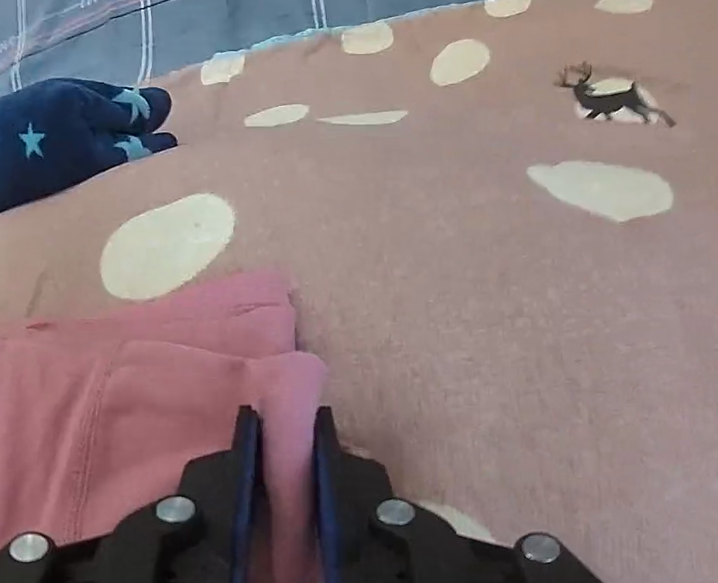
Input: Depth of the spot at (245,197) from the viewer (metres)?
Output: 0.218 metres
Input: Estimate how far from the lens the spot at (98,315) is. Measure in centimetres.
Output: 17.1 centimetres
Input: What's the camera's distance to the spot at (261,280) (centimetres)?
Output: 16.5 centimetres
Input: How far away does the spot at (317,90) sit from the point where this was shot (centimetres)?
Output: 48.6 centimetres
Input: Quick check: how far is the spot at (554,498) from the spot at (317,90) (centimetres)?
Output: 47.9 centimetres
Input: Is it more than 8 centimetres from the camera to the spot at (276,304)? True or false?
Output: true
